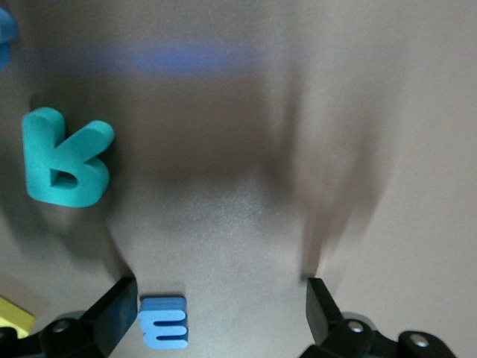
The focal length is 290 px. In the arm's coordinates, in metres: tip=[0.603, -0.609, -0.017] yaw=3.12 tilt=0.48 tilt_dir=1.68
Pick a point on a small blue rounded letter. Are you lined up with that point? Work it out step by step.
Small blue rounded letter: pixel (164, 330)
Going straight down, the gripper lands at: (222, 291)
Gap right in the image ~ -0.032 m
Gap up in the image ~ -0.008 m
Image right, in the arm's axes = (cos(yaw), sin(yaw)) = (cos(3.12), sin(3.12)) = (-1.000, 0.022)
Image up, in the arm's axes = (-sin(yaw), cos(yaw)) = (-0.022, -1.000)
Move = gap right * image right + gap up * image up = -0.032 * (-1.000, 0.022) + (-0.008) * (-0.022, -1.000) = (0.032, 0.007) m
New position = tip + move = (0.603, -0.609) + (0.032, 0.007) = (0.635, -0.602) m
Distance to move = sqrt(0.032**2 + 0.007**2) = 0.033 m
Lined up (within 0.02 m)? 0.033 >= 0.02, so no
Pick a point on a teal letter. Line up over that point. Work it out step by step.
Teal letter: pixel (66, 158)
Going straight down, the gripper lands at: (222, 291)
Gap right in the image ~ -0.048 m
Gap up in the image ~ 0.096 m
Image right, in the arm's axes = (cos(yaw), sin(yaw)) = (cos(3.12), sin(3.12)) = (-1.000, 0.022)
Image up, in the arm's axes = (-sin(yaw), cos(yaw)) = (-0.022, -1.000)
Move = gap right * image right + gap up * image up = -0.048 * (-1.000, 0.022) + 0.096 * (-0.022, -1.000) = (0.046, -0.097) m
New position = tip + move = (0.603, -0.609) + (0.046, -0.097) = (0.649, -0.706) m
Distance to move = sqrt(0.046**2 + (-0.097)**2) = 0.107 m
Lined up before moving (within 0.02 m)? 0.107 >= 0.02, so no
